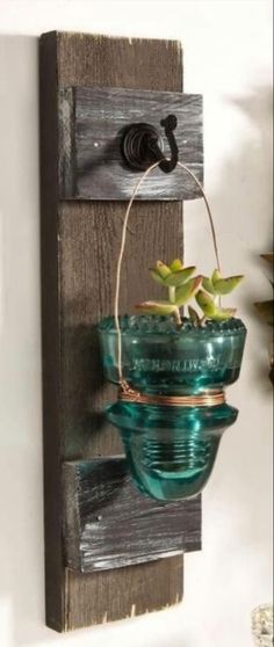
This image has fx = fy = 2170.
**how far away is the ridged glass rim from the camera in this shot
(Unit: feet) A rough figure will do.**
4 feet.

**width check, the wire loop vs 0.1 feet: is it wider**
Yes.

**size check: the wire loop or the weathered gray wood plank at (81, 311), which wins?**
The weathered gray wood plank.

